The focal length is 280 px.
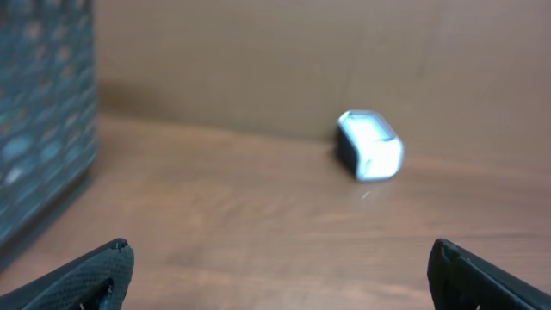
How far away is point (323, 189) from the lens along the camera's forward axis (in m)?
0.469

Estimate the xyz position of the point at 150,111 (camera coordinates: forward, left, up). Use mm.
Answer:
(629, 285, 101)

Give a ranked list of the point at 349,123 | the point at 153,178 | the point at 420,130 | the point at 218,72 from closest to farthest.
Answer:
the point at 153,178 → the point at 349,123 → the point at 218,72 → the point at 420,130

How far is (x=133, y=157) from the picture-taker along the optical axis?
1.552 ft

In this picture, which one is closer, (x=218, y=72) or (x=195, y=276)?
(x=195, y=276)

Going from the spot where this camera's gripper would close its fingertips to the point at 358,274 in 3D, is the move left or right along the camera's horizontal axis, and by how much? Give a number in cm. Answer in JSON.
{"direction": "right", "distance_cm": 9.5}

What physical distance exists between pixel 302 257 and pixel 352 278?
6.0 centimetres

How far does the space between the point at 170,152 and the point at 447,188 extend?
0.524 metres

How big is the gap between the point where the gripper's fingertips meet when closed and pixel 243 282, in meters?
0.221

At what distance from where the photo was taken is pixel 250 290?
28.2 cm

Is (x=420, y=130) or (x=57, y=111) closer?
(x=57, y=111)

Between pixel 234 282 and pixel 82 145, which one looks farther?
pixel 82 145

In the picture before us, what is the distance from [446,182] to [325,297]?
404mm

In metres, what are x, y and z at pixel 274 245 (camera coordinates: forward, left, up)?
(0.342, 0.003, -0.110)

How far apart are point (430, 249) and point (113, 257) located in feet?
1.309

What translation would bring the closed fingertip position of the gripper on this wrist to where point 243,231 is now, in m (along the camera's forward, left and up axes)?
(0.260, 0.042, -0.062)

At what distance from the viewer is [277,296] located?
28.1 centimetres

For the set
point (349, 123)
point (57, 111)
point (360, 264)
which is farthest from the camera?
point (349, 123)

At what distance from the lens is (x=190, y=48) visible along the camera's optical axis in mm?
566

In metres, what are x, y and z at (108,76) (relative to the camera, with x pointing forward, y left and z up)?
(0.594, 0.359, 0.171)

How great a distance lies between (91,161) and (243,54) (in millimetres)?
340

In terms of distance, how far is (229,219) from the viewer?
37.1 cm

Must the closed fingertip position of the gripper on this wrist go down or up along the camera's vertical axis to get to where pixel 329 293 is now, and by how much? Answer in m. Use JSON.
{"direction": "down", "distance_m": 0.111}

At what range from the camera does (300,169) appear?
0.519 metres

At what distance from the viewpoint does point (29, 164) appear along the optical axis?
0.853 feet

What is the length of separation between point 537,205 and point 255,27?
0.637m

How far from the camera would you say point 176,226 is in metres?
0.346
